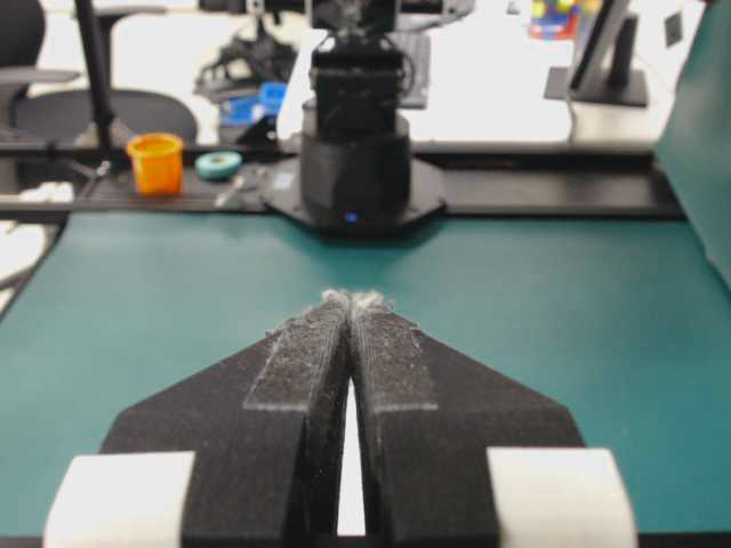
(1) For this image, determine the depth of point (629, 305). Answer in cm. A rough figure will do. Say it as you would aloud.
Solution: Sixty-nine centimetres.
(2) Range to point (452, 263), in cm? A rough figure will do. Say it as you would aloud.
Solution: Seventy-five centimetres.
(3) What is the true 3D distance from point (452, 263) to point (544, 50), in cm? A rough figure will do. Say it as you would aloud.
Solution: Ninety-four centimetres.
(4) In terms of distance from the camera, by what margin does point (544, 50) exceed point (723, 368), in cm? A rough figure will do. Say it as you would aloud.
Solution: Ninety-one centimetres.
